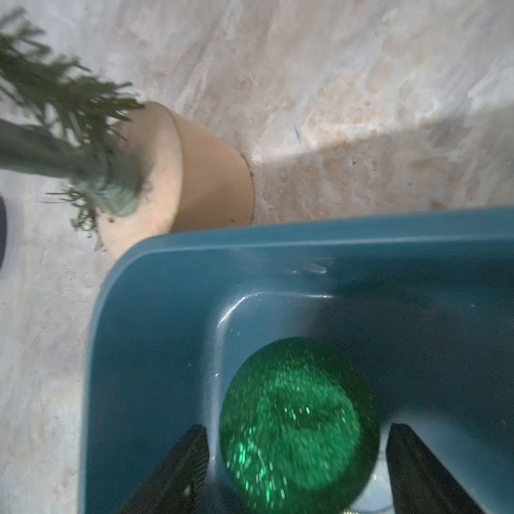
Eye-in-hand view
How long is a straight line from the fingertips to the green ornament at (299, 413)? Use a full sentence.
The separation between the fingertips and the green ornament at (299, 413) measures 0.5 in.
